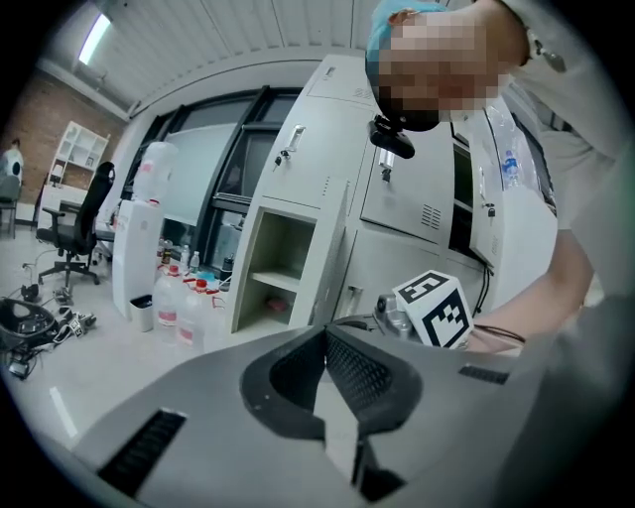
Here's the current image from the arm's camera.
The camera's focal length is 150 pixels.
Between the spot at <321, 194> and the spot at <216, 155>, the greater distance from the camera belongs to the spot at <216, 155>.
The spot at <358, 208> appears at a camera distance of 15.5 inches.
The distance from the camera to the spot at <312, 114> is 16.0 inches.
